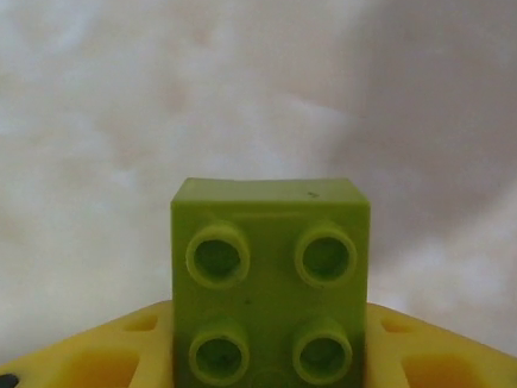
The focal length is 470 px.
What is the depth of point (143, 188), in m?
0.110
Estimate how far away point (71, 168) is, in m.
0.104
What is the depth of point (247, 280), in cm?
7.3
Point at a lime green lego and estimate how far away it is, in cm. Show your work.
Position in the image: (270, 254)
Opposite edges: (174, 308), (365, 308)
Span in pixels = 365 - 174 = 191 px
Real span ≈ 3.0 cm
Depth = focal length * real span / span in pixels = 470 * 3.0 / 191 = 7.4 cm
